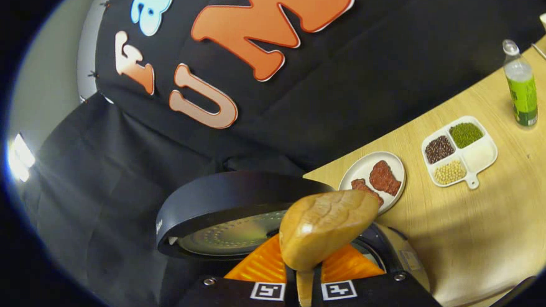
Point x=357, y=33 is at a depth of 34.4 centimetres.
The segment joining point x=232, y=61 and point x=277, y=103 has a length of 19.9 centimetres.
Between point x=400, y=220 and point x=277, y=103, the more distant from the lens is point x=277, y=103.
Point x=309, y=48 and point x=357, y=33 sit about 12.7 centimetres from each other.
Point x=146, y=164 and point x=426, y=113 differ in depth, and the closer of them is point x=426, y=113.
